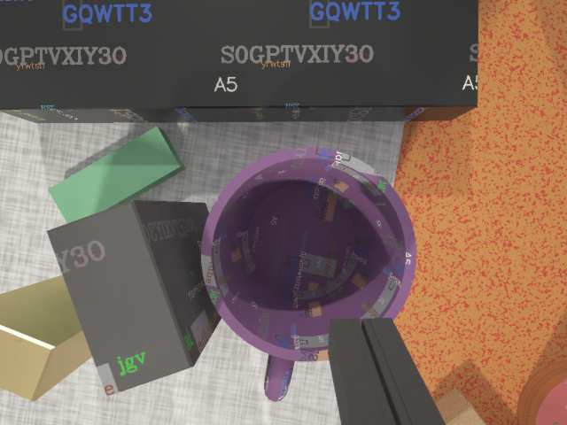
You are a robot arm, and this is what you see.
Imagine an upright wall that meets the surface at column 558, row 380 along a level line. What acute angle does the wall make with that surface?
1 degree
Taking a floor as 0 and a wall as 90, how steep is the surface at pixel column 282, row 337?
89 degrees
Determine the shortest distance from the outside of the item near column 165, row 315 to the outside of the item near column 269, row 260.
0.6 centimetres
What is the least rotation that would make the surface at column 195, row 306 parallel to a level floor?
90 degrees
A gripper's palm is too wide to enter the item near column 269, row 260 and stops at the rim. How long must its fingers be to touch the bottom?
6.7 centimetres
